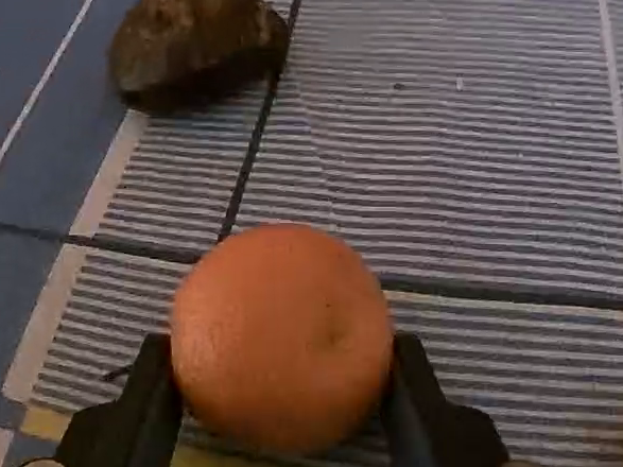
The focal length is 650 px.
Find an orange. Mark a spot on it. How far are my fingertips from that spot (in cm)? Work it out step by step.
Where the fingertips would meet: at (286, 357), depth ≈ 12.9 cm
Orange: at (281, 351), depth ≈ 9.7 cm
Forward = object depth − fingertip depth = 9.7 − 12.9 = -3.2 cm
Right of the fingertips ≈ -0.1 cm
Down from the fingertips ≈ -1.0 cm
Total distance = √(forward² + right² + down²) = √((-3.2)² + (-0.1)² + (-1.0)²) = 3.4 cm
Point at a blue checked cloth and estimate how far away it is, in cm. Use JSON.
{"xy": [507, 97], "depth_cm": 16.2}
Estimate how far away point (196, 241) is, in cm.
15.1
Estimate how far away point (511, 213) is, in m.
0.141
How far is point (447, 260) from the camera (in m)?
0.137
